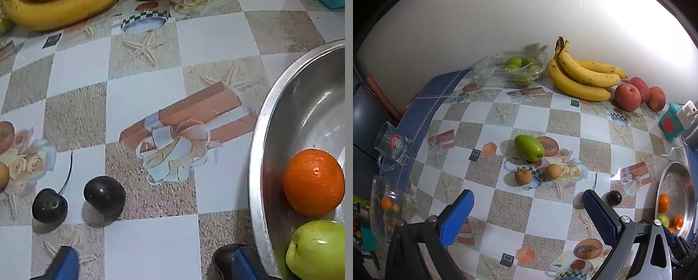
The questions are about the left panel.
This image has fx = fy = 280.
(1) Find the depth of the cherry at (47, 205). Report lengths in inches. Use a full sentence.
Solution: In camera coordinates, the cherry at (47, 205) has a depth of 7.2 in.
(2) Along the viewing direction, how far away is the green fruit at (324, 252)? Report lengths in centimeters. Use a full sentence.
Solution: The distance between the lens and the green fruit at (324, 252) is 11.6 cm.
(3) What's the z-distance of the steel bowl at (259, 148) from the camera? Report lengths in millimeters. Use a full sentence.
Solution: Looking through the camera, the steel bowl at (259, 148) is about 153 mm away.
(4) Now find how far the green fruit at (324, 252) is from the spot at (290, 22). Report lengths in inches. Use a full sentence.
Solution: The spot at (290, 22) and the green fruit at (324, 252) are 8.1 in apart.
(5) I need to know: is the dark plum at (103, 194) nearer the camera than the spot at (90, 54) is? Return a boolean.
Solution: true
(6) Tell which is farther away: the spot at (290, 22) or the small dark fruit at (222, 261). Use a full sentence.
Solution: Of the spot at (290, 22) and the small dark fruit at (222, 261), the one sitting further away is the spot at (290, 22).
